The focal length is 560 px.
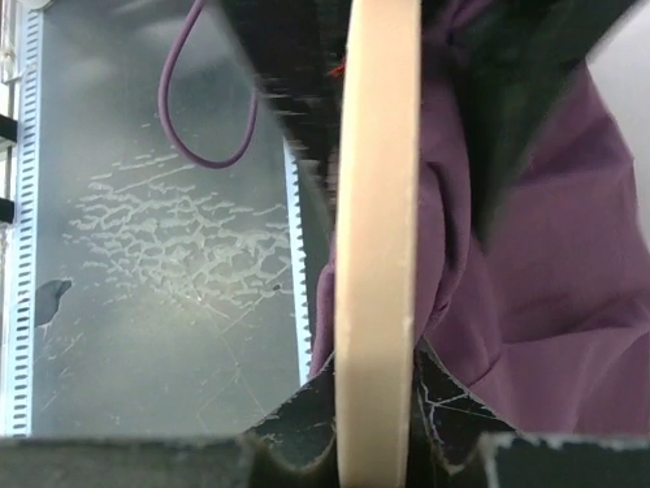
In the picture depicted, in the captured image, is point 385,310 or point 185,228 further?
point 185,228

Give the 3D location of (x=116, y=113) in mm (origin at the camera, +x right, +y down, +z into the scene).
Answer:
(-240, -150, 693)

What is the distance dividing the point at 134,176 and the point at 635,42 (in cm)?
52.2

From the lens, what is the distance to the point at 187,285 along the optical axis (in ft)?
1.950

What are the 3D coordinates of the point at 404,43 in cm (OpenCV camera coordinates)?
(1.0, -2.6, 7.3)

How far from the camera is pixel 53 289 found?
678 millimetres

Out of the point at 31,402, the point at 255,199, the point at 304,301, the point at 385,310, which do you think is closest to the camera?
the point at 385,310

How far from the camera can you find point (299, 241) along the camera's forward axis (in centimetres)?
54.7

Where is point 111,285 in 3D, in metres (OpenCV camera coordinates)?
(-0.231, 0.047, 0.641)

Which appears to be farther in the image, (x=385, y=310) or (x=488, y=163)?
(x=488, y=163)

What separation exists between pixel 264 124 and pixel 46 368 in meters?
0.368

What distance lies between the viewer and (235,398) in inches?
21.33

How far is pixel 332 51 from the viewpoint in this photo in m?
0.118

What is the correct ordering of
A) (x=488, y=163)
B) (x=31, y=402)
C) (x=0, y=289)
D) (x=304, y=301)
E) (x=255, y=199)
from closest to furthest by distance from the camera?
(x=488, y=163) < (x=304, y=301) < (x=255, y=199) < (x=31, y=402) < (x=0, y=289)

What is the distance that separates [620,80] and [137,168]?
0.503m

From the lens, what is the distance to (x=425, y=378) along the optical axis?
10.1cm

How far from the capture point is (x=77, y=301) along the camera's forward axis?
658mm

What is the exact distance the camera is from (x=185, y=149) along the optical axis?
60.7 cm

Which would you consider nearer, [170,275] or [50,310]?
[170,275]

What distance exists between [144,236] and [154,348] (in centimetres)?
12.2

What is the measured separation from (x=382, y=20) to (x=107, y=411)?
0.617 metres

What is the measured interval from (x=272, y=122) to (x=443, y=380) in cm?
51.8

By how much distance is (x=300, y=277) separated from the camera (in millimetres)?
538
